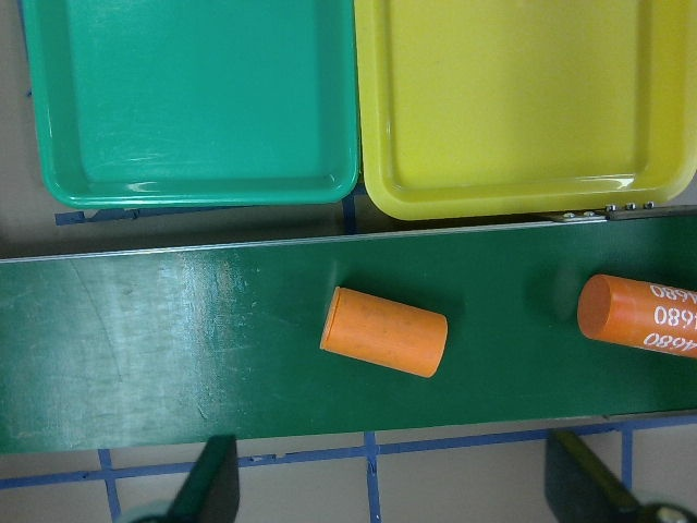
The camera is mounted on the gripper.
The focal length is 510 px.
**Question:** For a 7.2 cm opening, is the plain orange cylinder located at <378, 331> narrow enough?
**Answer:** yes

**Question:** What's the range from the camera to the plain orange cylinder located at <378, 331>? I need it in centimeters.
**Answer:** 34.9

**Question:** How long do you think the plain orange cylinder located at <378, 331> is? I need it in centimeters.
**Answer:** 8.3

